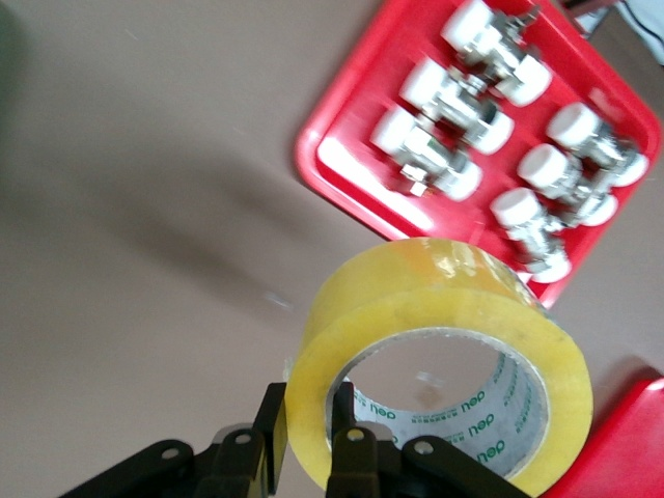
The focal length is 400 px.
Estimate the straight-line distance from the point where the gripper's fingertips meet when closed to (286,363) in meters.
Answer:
0.28

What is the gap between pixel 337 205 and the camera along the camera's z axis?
40.6cm

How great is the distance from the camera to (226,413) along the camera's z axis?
44.4 centimetres

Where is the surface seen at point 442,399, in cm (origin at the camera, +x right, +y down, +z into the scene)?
(13.3, 18.2, 49.7)

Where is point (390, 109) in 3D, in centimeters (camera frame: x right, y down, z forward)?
(5.3, -13.9, 38.8)

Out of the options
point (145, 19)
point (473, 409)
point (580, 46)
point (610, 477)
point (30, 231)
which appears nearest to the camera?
point (473, 409)

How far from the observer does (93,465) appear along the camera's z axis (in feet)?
1.40

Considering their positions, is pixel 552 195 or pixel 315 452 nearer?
pixel 315 452

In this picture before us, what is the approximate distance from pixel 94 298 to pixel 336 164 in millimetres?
266

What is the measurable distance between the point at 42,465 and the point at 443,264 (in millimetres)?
493

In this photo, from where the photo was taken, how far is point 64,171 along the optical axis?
1.147 feet

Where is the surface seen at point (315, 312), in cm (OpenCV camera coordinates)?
(-0.7, 2.2, 14.9)

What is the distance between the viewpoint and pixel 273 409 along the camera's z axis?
138 millimetres

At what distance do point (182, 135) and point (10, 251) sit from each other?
18.5cm

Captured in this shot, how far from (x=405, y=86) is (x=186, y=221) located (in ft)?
0.80

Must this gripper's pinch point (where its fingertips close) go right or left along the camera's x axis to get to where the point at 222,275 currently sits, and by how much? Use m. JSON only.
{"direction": "left", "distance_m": 0.102}

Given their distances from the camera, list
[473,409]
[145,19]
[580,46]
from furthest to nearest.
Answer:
[580,46] > [145,19] > [473,409]

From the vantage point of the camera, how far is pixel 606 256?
49.0cm

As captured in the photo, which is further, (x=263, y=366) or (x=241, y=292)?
(x=263, y=366)

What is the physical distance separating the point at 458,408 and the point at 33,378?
0.41 m

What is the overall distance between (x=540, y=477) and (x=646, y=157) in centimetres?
43.0

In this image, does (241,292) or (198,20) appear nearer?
(198,20)

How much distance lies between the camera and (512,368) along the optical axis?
0.17 metres

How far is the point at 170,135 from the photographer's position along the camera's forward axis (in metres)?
0.36

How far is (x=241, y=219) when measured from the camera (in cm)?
39.2

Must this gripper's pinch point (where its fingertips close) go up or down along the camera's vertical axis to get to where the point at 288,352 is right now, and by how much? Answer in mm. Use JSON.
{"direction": "down", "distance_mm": 46}

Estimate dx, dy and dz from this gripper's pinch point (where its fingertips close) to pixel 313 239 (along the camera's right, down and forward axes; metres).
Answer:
(-0.012, -0.077, 0.247)
